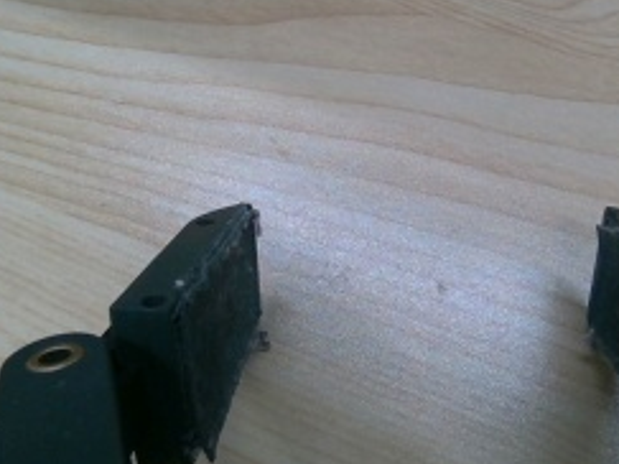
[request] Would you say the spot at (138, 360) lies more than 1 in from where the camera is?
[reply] yes
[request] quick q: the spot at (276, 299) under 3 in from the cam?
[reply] no
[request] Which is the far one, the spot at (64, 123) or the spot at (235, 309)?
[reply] spot at (64, 123)
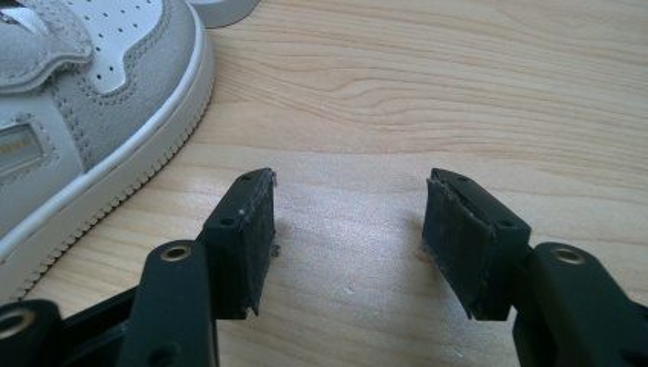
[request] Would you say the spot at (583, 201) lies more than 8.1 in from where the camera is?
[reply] no
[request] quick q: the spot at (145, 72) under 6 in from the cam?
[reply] yes
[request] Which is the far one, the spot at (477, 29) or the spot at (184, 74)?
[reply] spot at (477, 29)
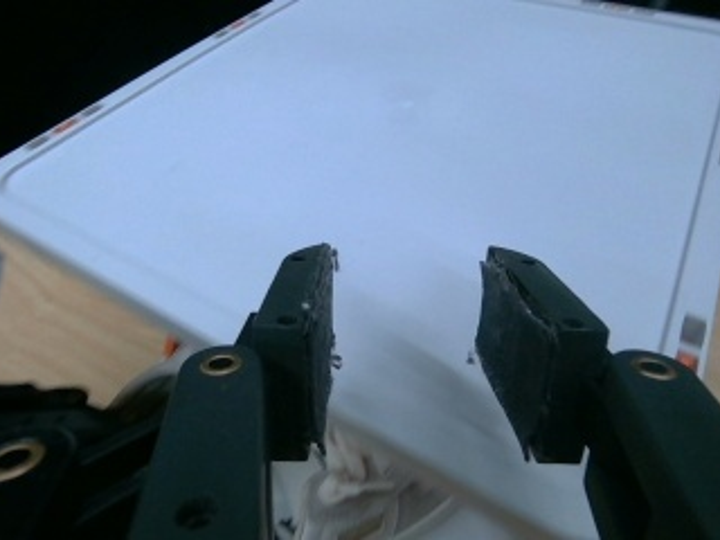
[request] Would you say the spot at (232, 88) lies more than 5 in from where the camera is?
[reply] yes
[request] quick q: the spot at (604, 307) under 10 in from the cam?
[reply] yes
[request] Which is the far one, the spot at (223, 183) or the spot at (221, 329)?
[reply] spot at (223, 183)
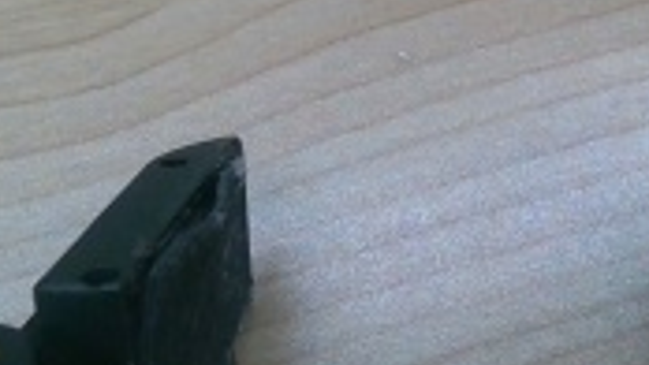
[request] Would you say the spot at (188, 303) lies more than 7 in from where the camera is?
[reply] no
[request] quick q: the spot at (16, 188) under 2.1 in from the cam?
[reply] no
